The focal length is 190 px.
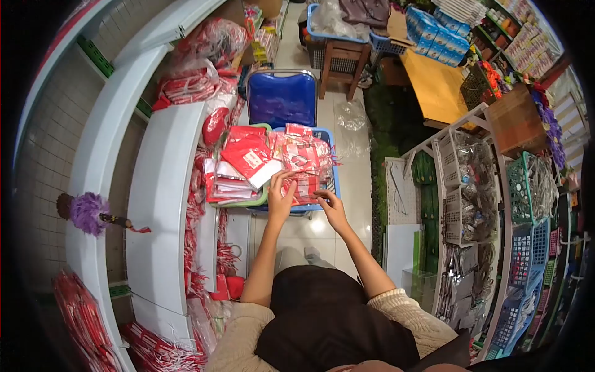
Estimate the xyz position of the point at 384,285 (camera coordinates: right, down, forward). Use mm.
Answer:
(200, 246, 403)

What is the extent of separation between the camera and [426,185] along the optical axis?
125.0cm

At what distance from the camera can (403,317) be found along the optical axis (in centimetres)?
26.0

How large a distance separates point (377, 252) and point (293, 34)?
247.8cm

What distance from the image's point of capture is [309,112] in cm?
88.5

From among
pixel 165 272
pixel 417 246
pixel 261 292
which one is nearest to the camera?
pixel 261 292

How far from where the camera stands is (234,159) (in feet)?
2.52

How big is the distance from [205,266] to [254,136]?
28.33 inches

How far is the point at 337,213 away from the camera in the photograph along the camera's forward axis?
48.6 centimetres

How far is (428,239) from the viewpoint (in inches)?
48.71

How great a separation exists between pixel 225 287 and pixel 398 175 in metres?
1.49

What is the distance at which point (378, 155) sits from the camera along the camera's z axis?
148.7 cm

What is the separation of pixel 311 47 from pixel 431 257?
1841 millimetres

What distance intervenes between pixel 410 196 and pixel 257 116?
4.161 feet

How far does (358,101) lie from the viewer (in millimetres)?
1618

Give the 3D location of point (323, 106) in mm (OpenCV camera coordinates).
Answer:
(170, -759, 1671)

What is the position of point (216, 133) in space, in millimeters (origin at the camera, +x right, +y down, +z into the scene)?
(-417, -251, 801)

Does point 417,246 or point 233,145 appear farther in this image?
point 417,246

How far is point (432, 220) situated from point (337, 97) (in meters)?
1.34

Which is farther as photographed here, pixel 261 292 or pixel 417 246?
pixel 417 246

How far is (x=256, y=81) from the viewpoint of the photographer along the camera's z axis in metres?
0.73

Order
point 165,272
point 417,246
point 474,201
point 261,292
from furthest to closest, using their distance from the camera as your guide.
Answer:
point 417,246
point 474,201
point 165,272
point 261,292

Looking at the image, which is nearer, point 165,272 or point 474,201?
point 165,272
